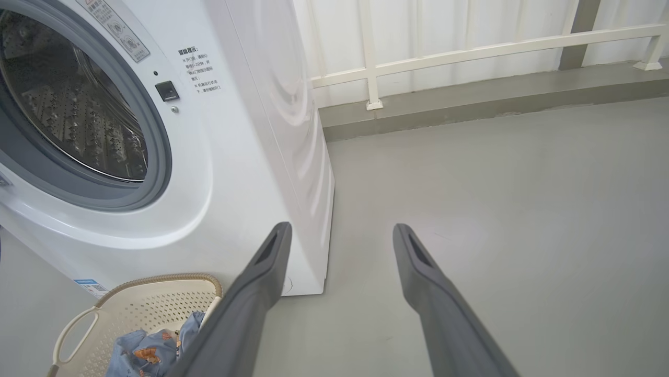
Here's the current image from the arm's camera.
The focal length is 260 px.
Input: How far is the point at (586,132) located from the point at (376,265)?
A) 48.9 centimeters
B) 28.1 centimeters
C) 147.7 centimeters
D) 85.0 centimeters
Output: D
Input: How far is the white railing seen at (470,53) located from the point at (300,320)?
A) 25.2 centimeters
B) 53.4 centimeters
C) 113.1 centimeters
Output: C
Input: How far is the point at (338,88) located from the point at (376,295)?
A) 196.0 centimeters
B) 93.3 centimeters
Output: B
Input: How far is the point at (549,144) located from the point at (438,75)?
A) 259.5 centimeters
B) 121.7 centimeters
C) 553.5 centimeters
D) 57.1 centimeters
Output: D
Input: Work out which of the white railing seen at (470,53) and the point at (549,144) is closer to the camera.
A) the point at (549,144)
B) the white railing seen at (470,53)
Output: A
